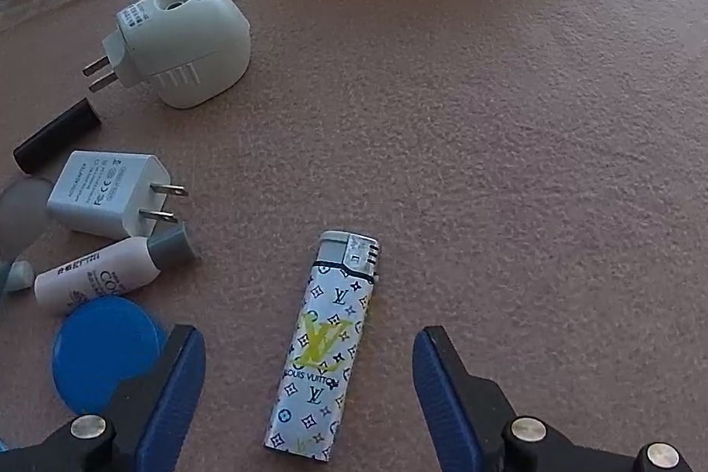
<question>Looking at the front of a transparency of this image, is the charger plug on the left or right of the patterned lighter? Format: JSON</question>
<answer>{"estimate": "left"}</answer>
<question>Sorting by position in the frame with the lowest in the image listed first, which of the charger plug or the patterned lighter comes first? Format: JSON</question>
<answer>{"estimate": "the patterned lighter"}</answer>
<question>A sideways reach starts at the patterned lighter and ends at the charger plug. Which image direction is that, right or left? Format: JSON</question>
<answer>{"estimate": "left"}</answer>
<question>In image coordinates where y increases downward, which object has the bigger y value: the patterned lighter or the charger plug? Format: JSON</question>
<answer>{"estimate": "the patterned lighter"}</answer>
